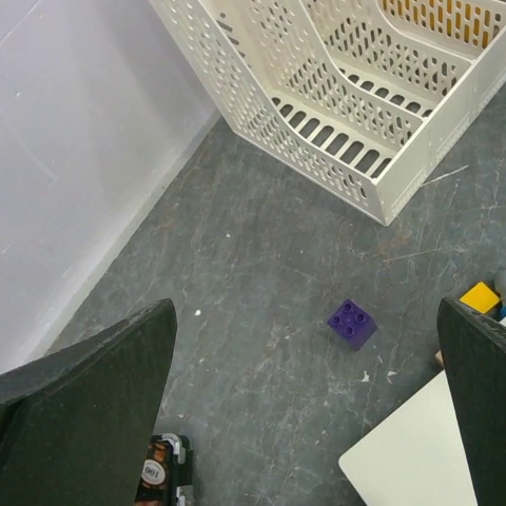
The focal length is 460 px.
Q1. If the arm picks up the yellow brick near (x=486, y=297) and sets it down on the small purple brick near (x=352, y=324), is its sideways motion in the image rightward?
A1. no

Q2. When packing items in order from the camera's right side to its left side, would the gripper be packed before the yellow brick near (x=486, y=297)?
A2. no

